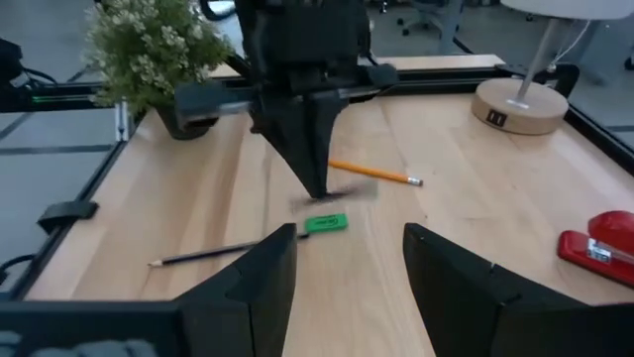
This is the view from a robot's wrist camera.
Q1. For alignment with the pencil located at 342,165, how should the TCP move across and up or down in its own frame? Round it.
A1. right by 2 cm and down by 8 cm

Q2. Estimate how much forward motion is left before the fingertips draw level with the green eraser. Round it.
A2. about 24 cm

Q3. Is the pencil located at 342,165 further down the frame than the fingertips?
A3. no

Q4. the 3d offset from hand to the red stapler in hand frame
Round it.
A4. right by 27 cm, down by 13 cm and forward by 18 cm

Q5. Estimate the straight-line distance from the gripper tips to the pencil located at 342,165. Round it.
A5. about 35 cm

